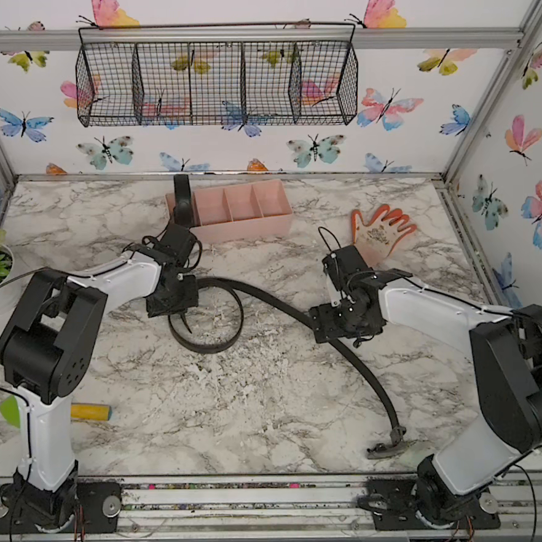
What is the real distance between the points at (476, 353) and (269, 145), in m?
0.82
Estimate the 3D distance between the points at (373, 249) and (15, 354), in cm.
82.3
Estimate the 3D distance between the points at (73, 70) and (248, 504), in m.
0.84
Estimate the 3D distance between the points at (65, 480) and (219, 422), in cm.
29.3
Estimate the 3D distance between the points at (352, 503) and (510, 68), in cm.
92.0
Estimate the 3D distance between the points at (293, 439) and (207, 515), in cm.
19.2
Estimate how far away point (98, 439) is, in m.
0.82
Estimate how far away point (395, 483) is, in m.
0.77
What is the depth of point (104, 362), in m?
0.92
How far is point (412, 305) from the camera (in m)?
0.61
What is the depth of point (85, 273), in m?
0.59
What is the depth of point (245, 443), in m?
0.82
